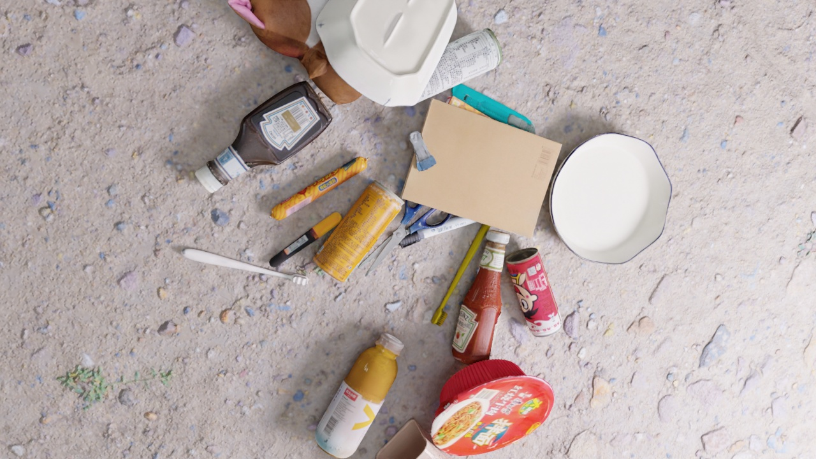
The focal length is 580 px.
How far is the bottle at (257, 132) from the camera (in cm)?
79.6
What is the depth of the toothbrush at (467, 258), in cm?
90.0
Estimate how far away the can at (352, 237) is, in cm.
83.4
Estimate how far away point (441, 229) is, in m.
0.87
